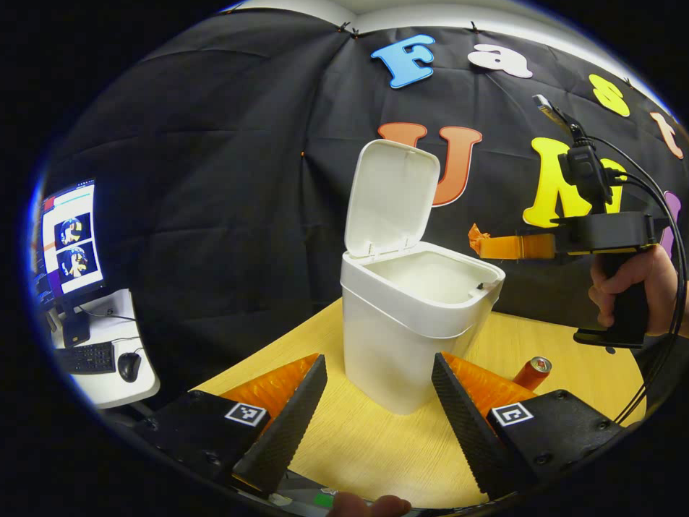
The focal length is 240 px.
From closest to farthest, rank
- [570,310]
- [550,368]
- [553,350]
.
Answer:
1. [550,368]
2. [553,350]
3. [570,310]

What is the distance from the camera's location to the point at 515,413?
49 millimetres

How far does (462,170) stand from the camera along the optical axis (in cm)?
52.3

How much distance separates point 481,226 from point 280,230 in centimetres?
62.0

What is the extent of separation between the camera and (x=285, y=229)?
0.765 meters

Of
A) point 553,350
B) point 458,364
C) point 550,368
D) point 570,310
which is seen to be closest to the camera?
point 458,364

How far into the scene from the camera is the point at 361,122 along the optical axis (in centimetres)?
61.2

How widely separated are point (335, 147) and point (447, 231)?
0.455m

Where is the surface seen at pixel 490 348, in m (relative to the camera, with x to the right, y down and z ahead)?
(0.339, 0.248, 0.430)

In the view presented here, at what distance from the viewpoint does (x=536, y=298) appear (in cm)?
51.3

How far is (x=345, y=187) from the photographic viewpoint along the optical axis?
68.9cm

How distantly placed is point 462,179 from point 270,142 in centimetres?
59.3

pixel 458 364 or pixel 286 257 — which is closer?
pixel 458 364

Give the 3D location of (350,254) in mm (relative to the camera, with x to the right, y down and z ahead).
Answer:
(7, -5, 295)

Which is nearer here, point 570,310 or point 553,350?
point 553,350

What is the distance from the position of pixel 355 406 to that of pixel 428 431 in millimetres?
130

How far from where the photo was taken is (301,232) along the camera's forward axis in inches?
31.52

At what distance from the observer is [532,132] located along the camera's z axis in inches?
14.90

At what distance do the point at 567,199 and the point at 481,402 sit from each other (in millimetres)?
649

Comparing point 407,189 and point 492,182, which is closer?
point 407,189

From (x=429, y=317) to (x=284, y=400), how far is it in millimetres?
154

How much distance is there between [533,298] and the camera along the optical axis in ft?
1.695

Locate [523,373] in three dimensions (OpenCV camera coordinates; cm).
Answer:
(31.8, 24.4, 27.8)
